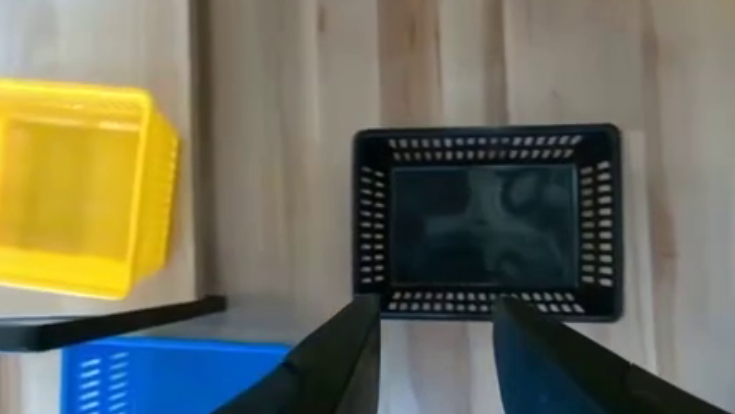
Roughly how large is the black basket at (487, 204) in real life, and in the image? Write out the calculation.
True size ~ 15.6 cm
Edge pixels: (355, 223), (621, 223)
Apparent size = 621 - 355 = 266 px
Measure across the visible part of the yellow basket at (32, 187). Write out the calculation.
True size ~ 11.7 cm
Edge pixels: (20, 287), (46, 84)
Apparent size = sqrt((46 - 20)**2 + (287 - 84)**2) = 205 px
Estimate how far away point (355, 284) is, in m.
0.320
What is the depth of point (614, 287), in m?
0.309
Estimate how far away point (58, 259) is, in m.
0.343
